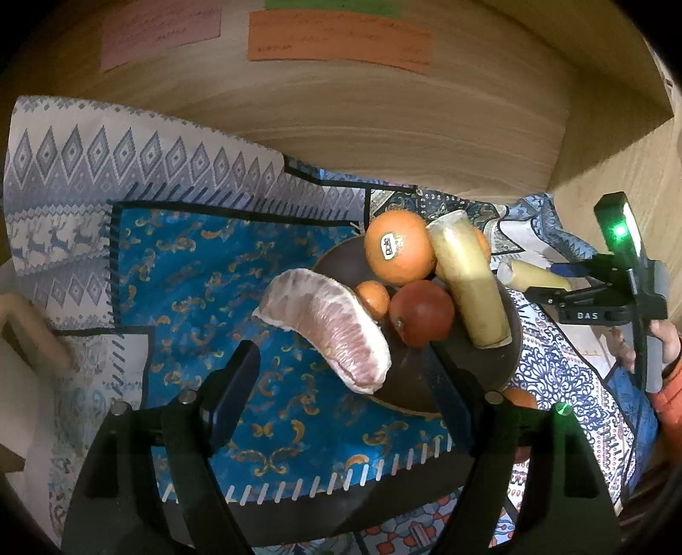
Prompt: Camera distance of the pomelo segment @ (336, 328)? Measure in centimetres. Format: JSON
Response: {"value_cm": 15.8}

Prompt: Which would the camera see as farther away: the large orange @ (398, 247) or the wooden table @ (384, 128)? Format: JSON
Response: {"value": "wooden table"}

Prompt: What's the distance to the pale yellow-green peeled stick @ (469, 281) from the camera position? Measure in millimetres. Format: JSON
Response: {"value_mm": 176}

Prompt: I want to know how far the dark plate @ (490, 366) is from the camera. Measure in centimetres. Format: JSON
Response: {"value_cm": 17.2}

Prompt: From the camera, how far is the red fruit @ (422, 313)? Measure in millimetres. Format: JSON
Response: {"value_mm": 170}

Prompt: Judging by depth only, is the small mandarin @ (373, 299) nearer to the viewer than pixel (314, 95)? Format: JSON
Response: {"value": true}

